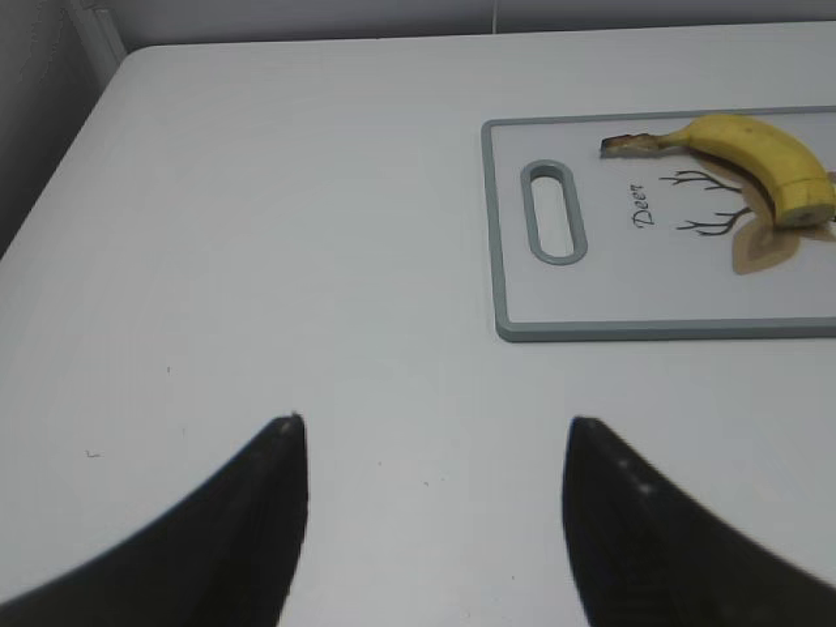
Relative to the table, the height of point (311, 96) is 0.0 centimetres.
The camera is 33.1 centimetres above the table.
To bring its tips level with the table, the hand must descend 21.9 centimetres.
